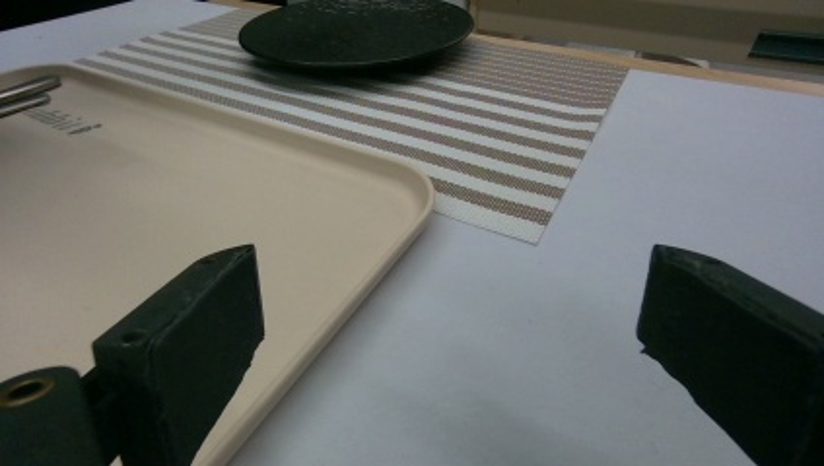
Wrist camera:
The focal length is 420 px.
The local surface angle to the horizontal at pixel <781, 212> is 0 degrees.
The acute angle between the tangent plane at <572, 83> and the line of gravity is 89 degrees.
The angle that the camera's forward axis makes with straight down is 48 degrees.
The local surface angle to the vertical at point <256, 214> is 89 degrees.
